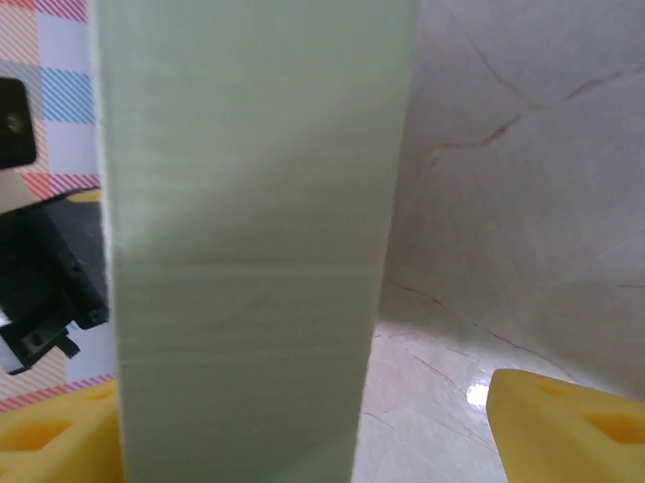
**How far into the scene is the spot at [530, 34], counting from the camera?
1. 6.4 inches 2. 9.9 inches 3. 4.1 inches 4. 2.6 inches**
3.

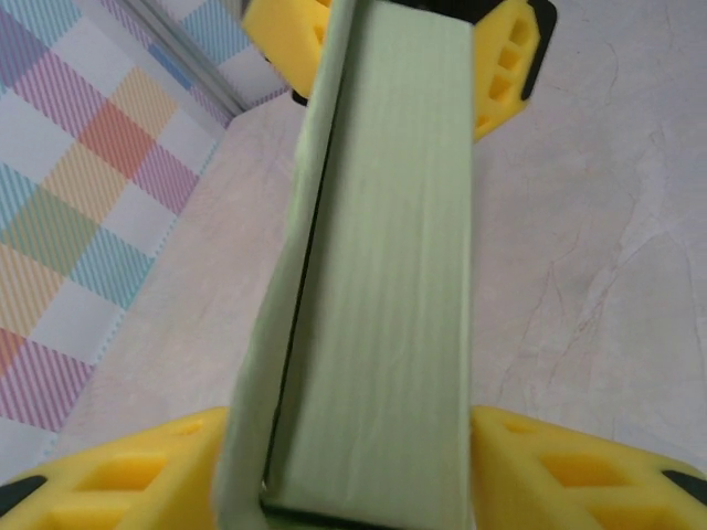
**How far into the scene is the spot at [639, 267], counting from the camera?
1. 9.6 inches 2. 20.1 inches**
1.

